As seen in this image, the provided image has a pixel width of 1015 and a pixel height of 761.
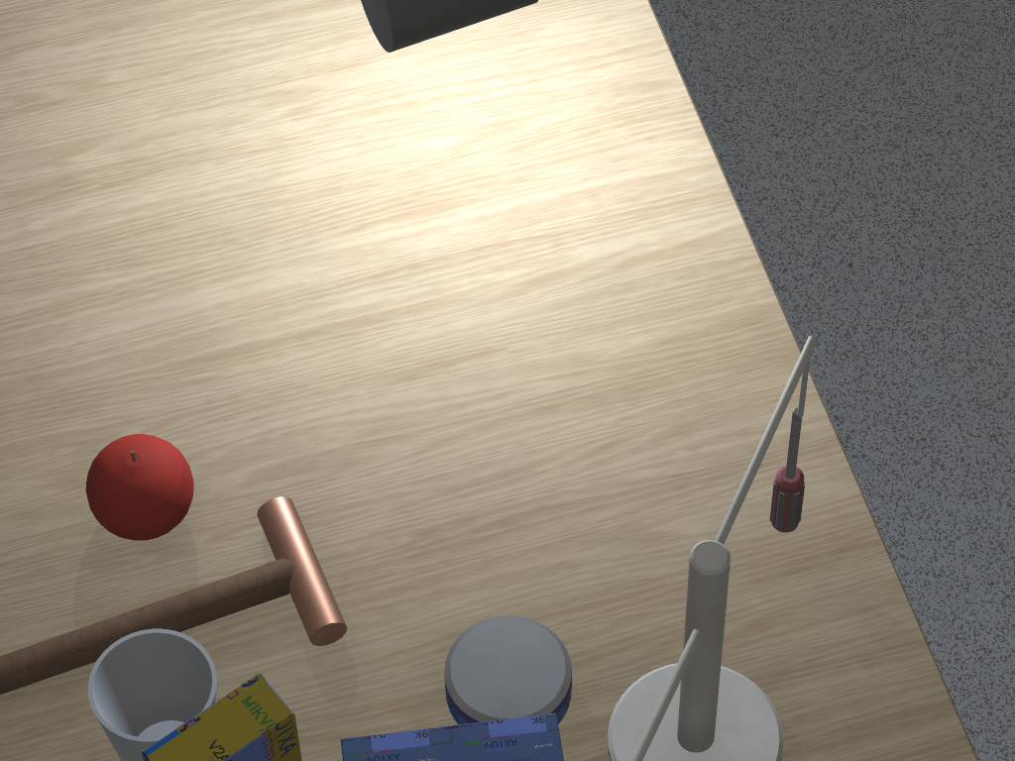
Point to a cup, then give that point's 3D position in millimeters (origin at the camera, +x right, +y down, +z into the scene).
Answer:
(150,688), at (-236, 203, 1915)

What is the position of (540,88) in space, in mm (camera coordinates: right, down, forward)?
(26, -229, 2269)

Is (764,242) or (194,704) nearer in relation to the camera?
(194,704)

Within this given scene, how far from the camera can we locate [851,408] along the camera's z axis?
3226 millimetres

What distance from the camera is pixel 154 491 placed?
1.98 meters

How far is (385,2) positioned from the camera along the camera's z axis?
6.088 feet

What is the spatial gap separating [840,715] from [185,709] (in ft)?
1.44

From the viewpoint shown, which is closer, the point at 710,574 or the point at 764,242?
the point at 710,574

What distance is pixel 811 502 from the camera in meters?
2.04

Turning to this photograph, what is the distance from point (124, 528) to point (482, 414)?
10.82 inches

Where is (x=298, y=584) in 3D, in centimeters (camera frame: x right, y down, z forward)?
(-14.3, 13.9, 198.1)

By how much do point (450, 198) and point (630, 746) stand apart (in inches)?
19.47

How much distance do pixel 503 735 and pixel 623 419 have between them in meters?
0.32

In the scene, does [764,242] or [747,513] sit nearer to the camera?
[747,513]

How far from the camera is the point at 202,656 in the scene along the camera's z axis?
1.87 metres

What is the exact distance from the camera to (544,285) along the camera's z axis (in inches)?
84.89

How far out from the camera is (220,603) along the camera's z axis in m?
1.98

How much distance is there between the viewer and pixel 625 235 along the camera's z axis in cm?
218.3

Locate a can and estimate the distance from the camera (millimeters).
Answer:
(507, 672), 1926 millimeters
